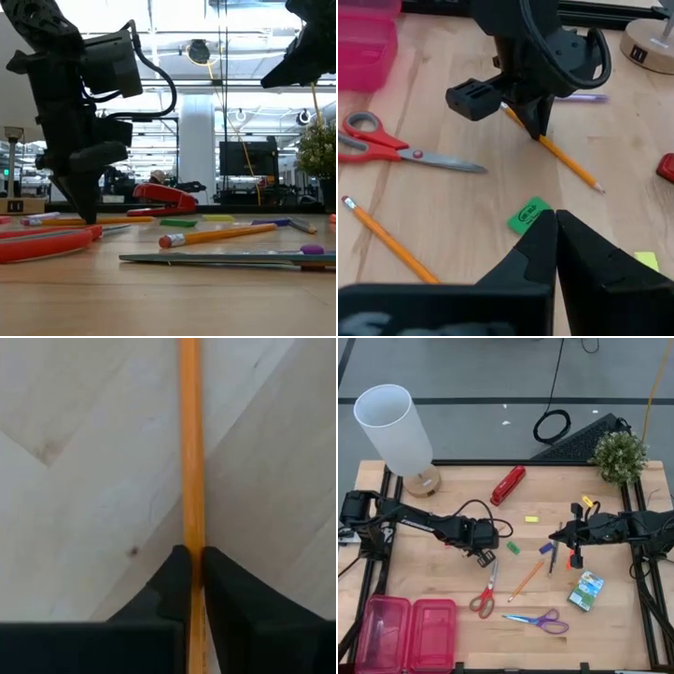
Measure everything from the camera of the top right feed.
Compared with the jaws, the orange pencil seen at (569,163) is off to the right.
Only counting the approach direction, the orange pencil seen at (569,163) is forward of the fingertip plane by 24.0 centimeters.
